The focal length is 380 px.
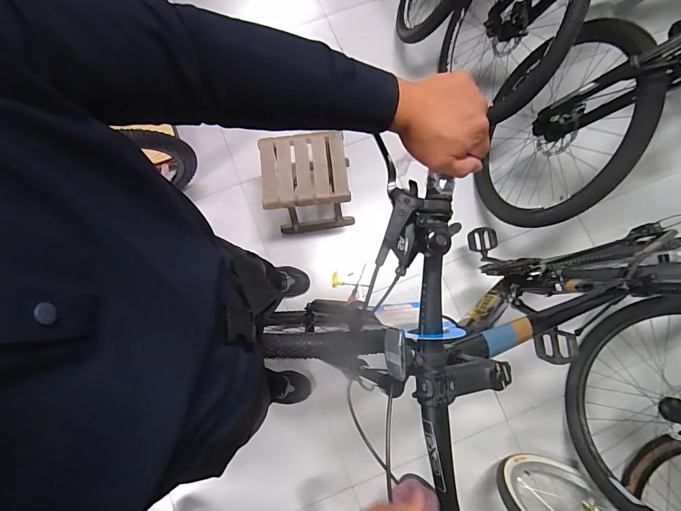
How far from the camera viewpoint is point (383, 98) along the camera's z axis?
1.294 feet

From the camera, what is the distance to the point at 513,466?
3.962 ft

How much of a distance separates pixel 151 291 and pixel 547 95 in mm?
1322

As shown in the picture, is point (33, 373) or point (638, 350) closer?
point (33, 373)

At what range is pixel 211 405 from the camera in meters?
0.366

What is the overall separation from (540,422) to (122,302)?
1.500 m

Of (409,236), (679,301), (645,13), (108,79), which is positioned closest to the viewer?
(108,79)

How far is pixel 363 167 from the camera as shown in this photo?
149.6cm

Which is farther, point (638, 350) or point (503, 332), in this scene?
point (638, 350)

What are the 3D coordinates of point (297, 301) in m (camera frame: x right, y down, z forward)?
(-0.159, 0.170, 1.413)

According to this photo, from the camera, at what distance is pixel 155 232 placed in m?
0.301

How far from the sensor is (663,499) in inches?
44.83

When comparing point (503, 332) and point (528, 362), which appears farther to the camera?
point (528, 362)

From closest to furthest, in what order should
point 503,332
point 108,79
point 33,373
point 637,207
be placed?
1. point 33,373
2. point 108,79
3. point 503,332
4. point 637,207

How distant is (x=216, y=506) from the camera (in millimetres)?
1333

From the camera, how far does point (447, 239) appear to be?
1.323 ft

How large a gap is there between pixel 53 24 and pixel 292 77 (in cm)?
18.9

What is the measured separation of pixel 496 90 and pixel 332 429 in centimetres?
144.3

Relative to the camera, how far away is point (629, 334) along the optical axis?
139.2 centimetres

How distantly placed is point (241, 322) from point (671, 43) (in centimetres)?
110.5

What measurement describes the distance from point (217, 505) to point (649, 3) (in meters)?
2.606

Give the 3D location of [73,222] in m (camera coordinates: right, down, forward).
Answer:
(-0.164, -0.020, 0.233)

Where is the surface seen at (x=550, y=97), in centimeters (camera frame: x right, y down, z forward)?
(66.6, -50.0, 120.4)
